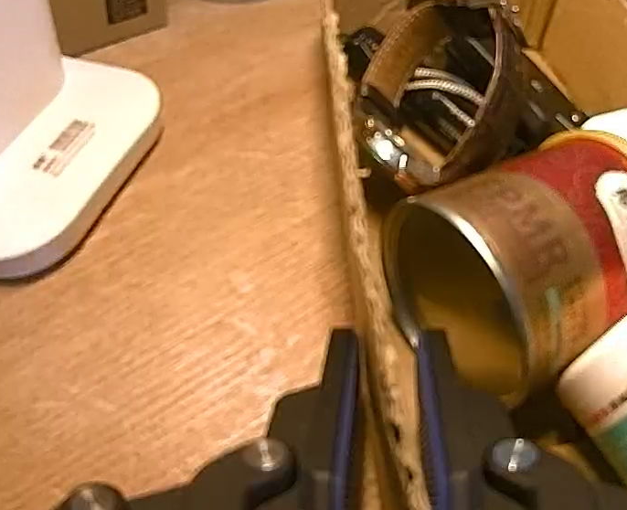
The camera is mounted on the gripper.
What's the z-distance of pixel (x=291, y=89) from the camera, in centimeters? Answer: 22.9
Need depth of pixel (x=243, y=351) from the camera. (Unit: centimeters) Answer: 15.4
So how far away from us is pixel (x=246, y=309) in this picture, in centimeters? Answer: 16.2
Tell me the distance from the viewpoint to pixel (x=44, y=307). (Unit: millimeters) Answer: 158
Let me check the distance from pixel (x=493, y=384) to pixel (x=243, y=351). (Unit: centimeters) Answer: 6.9
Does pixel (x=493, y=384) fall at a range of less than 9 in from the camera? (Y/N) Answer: Y.
